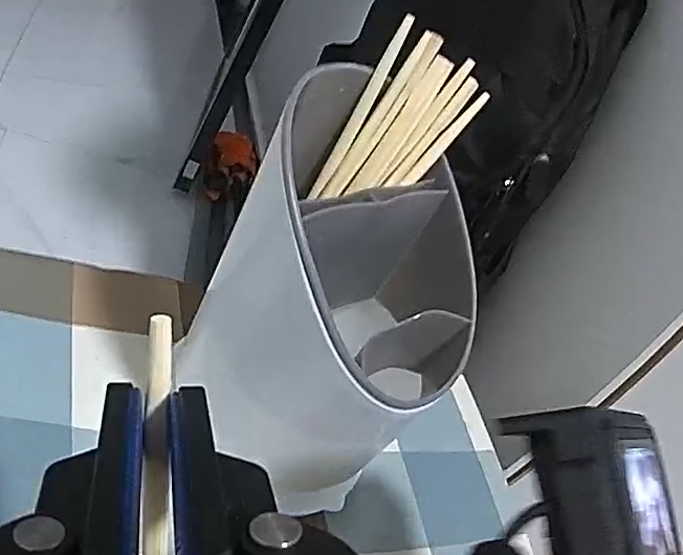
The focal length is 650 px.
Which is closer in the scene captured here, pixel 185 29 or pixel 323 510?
pixel 323 510

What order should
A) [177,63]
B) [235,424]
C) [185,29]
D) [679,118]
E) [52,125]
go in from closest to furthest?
[235,424] → [679,118] → [52,125] → [177,63] → [185,29]

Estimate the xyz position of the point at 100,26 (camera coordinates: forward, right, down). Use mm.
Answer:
(1497, -600, -657)

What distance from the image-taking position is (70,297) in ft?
1.045

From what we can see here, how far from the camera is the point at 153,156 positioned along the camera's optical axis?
3.918 ft

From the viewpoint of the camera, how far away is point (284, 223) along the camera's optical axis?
21.0 centimetres

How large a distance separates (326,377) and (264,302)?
0.034 m

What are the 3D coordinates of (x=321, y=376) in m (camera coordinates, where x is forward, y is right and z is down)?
(0.222, -0.006, 0.034)

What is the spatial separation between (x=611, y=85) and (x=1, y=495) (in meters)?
0.528

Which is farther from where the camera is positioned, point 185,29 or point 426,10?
point 185,29

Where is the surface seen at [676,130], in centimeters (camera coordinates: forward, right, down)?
(43.9, 26.5, -10.4)

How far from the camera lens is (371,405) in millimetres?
229

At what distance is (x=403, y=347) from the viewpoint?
26.7 centimetres

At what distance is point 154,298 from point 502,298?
0.342 m

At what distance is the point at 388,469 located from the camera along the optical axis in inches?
13.97

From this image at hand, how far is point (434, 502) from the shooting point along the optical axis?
0.355 meters

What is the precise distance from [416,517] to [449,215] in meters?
0.166

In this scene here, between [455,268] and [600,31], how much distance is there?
0.879 ft

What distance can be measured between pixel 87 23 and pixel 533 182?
138.6cm

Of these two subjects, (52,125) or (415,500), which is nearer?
(415,500)

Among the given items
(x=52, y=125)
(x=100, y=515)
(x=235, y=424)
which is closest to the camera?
(x=100, y=515)

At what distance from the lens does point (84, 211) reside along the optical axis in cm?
98.7

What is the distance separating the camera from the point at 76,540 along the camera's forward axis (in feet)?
0.239
